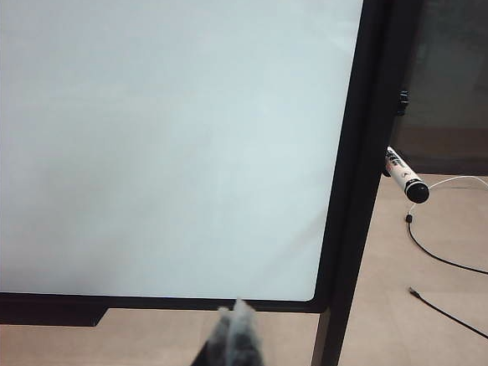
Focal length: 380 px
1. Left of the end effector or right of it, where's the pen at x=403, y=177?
right
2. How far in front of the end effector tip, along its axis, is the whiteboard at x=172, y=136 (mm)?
214
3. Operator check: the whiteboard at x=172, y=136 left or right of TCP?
left
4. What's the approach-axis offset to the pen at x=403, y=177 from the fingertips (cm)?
17.4
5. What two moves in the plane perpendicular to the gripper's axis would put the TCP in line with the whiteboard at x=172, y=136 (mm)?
left 73, down 51
